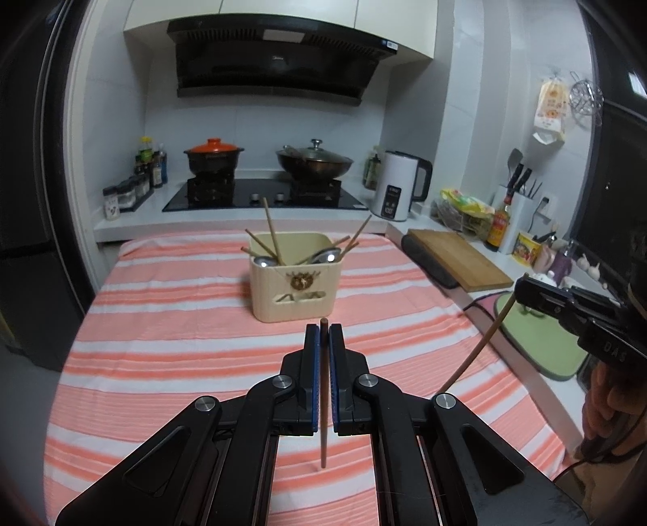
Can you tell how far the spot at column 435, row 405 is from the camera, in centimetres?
Estimated at 6.1 centimetres.

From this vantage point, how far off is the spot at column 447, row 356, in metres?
Its depth is about 0.423 metres.

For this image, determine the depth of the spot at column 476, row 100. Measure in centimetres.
Maybe 74.3 centimetres.

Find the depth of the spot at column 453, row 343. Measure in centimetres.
The camera is 45.4 centimetres from the spot at column 453, row 343.

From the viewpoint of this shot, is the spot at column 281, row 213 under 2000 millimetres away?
Yes

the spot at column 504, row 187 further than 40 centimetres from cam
Yes

